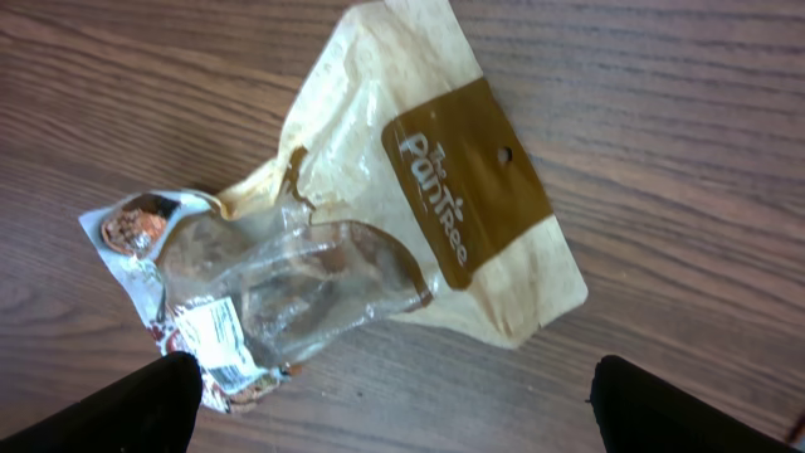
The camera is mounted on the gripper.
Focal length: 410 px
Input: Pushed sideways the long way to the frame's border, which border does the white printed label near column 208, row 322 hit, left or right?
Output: Right.
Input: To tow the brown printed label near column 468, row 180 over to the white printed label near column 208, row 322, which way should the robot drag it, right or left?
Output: Left.
